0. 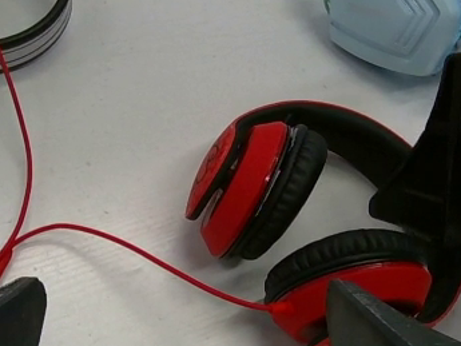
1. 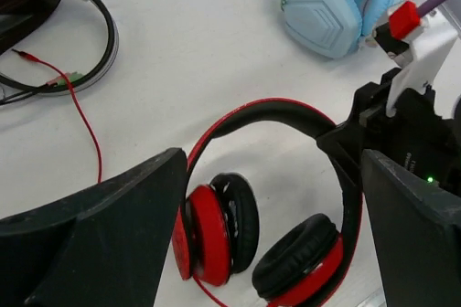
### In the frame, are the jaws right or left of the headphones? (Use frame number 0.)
left

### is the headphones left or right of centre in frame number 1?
right

